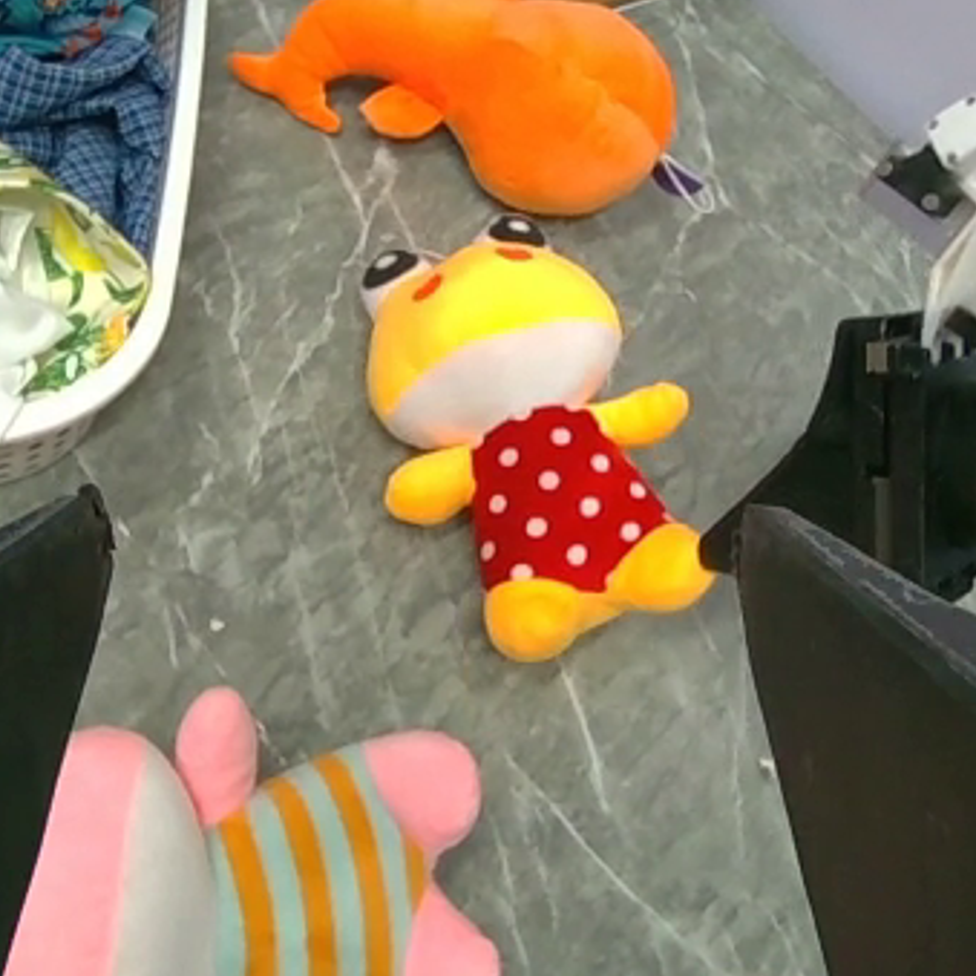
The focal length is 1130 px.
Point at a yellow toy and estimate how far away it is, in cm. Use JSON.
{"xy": [490, 349], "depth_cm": 46.7}
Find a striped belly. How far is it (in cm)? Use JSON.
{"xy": [318, 876], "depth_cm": 34.5}
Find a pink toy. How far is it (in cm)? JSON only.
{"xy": [217, 911], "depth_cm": 33.1}
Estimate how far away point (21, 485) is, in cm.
45.2
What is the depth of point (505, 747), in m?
0.457
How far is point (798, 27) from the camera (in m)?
0.844
